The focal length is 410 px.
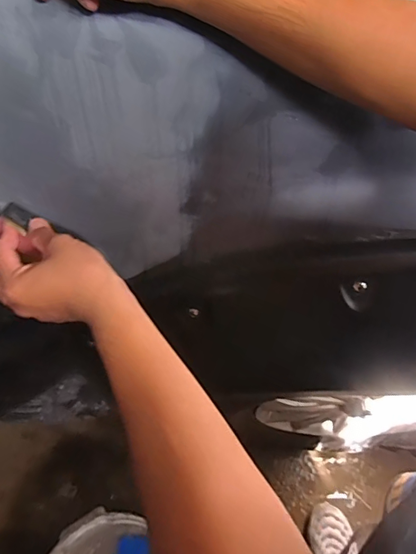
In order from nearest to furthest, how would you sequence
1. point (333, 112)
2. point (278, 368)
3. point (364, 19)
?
point (364, 19) → point (333, 112) → point (278, 368)

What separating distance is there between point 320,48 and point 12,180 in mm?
314

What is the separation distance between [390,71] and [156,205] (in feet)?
0.839

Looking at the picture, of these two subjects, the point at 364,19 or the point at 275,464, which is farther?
the point at 275,464

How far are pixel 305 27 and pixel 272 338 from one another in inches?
12.86

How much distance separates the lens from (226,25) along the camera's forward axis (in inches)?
10.64

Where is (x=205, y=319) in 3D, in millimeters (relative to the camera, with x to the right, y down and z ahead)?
(-2, 40, 485)

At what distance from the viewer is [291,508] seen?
1.275m

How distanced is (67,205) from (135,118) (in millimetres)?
124

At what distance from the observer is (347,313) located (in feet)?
1.446

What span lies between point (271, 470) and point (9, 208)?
3.681ft

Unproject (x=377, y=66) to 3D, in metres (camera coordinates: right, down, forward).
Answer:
(0.110, -0.137, 0.236)

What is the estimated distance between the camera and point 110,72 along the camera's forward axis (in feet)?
1.051

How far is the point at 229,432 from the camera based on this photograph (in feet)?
1.088

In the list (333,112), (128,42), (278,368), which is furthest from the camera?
(278,368)

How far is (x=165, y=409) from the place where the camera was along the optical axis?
30.6 cm

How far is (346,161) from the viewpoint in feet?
1.214

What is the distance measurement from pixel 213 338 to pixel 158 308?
7.1cm

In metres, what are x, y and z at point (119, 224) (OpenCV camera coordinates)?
(-0.093, -0.062, 0.435)

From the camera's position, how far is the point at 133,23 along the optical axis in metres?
0.297

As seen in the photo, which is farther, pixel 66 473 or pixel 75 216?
pixel 66 473

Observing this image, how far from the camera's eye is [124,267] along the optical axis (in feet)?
1.555

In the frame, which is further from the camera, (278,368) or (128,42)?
(278,368)
